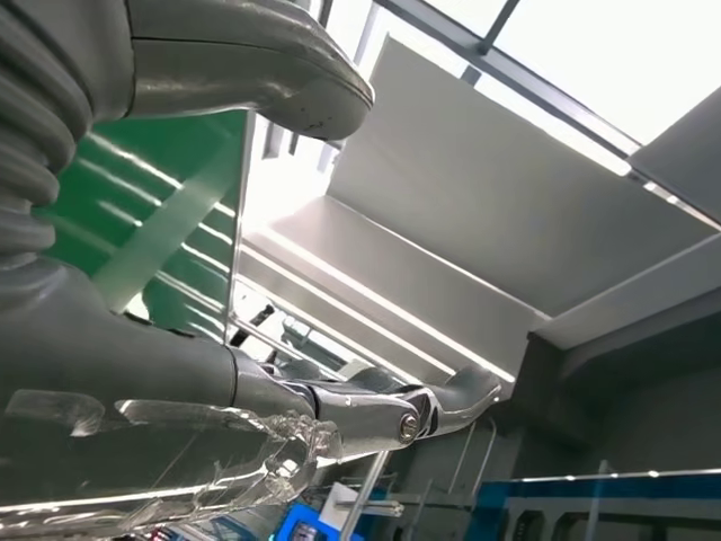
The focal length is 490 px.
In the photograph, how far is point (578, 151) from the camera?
9.876 feet

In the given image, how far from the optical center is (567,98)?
293.3 cm

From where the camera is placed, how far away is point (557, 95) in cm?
292.2

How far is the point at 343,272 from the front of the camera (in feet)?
12.986
